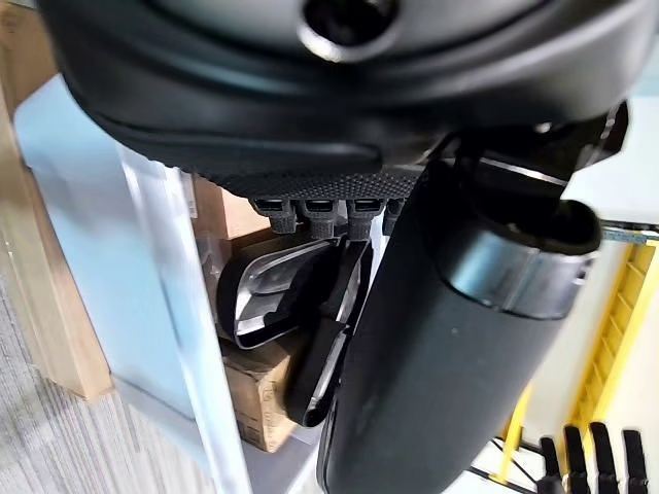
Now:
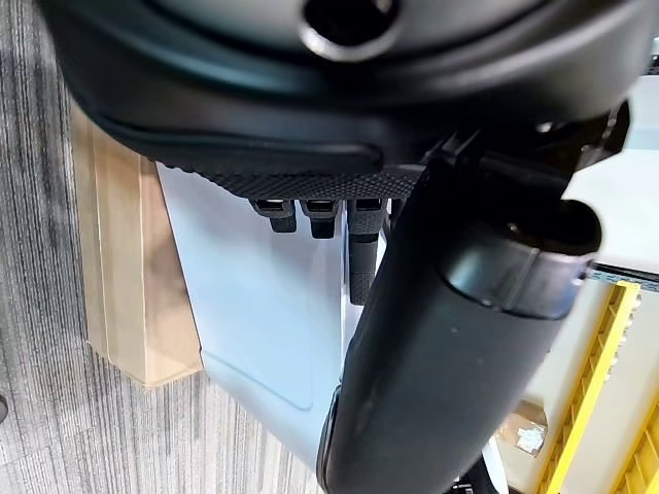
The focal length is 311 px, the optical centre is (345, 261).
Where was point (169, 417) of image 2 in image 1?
[129, 418]
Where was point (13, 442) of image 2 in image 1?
out of view
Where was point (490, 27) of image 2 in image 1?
on the gripper
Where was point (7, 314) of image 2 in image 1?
out of view
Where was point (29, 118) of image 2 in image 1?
out of view
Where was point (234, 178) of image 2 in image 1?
on the gripper
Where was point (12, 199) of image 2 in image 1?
out of view
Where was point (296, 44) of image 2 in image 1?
on the gripper
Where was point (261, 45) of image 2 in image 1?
on the gripper
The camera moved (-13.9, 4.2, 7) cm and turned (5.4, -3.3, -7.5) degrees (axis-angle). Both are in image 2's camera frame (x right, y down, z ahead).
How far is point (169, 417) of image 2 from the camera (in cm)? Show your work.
In image 1: (129, 418)
Lens distortion: small
Corrected for the turn = (129, 418) rotated by (-5.4, 3.3, 7.5) degrees = (125, 420)
Parallax in x = 125 - 169 = -44 px
Pixels from centre = 125 - 345 = -220 px
Depth = (focal length * move right - pixels from centre * move ahead) / parallax = (311 * (-13.9) - (-220) * 7) / (-44) = (-4322.9 - (-1540)) / (-44) = -2782.9 / (-44) = 63.2 cm
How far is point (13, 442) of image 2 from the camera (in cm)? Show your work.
In image 1: out of view, so can't triangulate
Depth by eye ~ 43.1 cm
